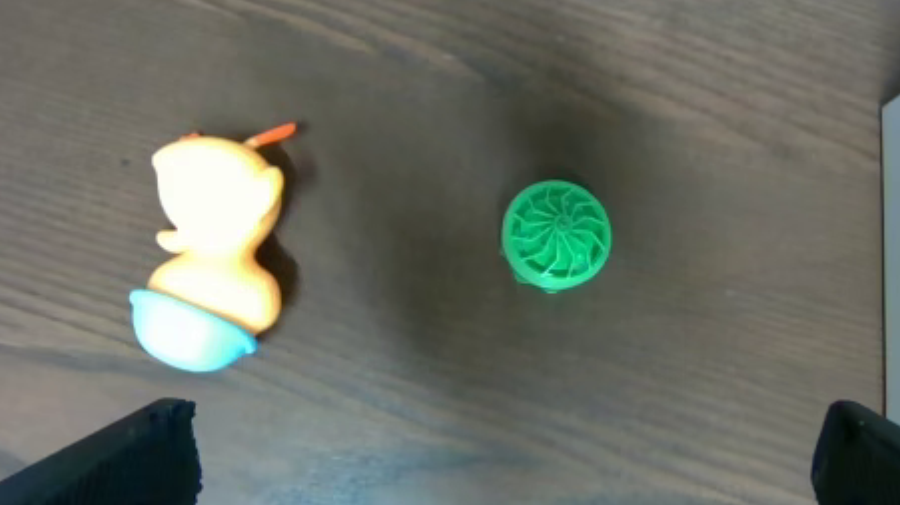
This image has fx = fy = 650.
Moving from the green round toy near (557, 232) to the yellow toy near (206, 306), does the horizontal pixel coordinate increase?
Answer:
no
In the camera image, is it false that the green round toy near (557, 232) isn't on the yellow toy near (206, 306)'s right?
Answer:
yes
